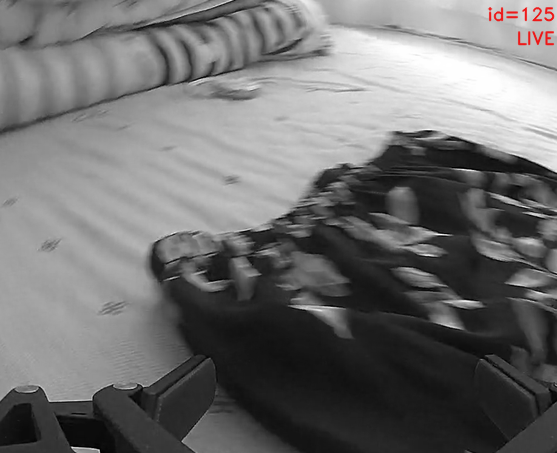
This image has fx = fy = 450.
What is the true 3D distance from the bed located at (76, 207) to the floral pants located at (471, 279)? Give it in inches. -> 10.9 inches
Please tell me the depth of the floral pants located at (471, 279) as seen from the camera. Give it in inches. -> 9.8 inches
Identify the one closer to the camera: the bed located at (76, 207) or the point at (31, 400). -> the point at (31, 400)
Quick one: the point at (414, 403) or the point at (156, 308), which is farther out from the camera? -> the point at (156, 308)
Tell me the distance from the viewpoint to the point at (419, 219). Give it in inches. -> 11.3 inches
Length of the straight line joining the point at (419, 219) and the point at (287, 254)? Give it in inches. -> 3.8 inches
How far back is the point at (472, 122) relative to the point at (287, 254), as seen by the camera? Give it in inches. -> 12.8 inches
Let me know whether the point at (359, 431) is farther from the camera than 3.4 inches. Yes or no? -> yes
